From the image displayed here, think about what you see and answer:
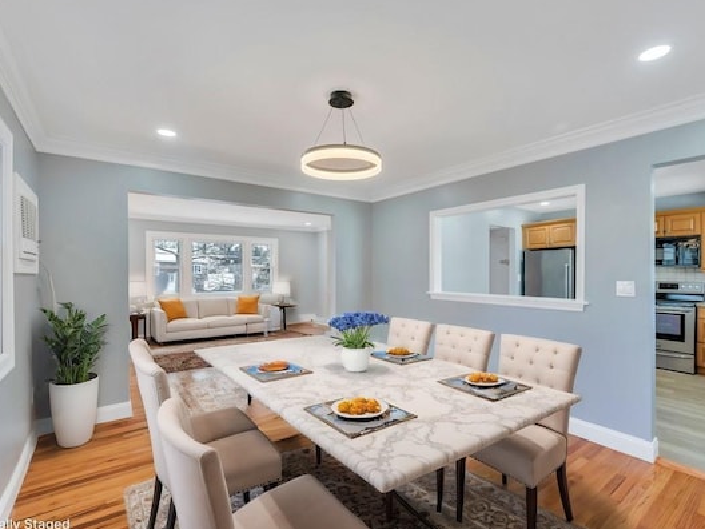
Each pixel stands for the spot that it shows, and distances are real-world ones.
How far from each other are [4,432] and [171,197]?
89.8 inches

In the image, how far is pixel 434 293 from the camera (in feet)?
13.8

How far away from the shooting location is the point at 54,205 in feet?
10.7

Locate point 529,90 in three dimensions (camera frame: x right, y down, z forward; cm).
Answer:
(108, -105, 221)

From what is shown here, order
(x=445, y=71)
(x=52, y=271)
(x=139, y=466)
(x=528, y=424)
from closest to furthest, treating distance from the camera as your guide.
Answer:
1. (x=528, y=424)
2. (x=445, y=71)
3. (x=139, y=466)
4. (x=52, y=271)

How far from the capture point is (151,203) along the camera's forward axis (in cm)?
601

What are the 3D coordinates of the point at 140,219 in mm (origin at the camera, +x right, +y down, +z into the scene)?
(-3996, -852, 7425)

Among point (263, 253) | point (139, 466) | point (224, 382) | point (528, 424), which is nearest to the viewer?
point (528, 424)

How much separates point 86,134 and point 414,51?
107 inches

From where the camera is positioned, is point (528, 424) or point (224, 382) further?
point (224, 382)

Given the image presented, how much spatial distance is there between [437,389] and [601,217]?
2.08 metres

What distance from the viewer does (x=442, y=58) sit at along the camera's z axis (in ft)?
6.25

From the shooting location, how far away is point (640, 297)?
101 inches

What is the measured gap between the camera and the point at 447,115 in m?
2.61

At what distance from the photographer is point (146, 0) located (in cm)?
157

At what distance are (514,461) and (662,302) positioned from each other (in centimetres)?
477

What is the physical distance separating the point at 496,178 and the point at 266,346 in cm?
261

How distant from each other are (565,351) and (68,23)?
2.86 m

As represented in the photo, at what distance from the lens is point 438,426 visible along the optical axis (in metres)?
1.35

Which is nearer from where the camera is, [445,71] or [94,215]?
[445,71]

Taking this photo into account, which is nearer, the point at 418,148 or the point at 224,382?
the point at 418,148

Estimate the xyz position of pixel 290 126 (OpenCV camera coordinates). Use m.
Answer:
(-0.45, -1.03, 2.83)

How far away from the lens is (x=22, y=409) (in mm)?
2629
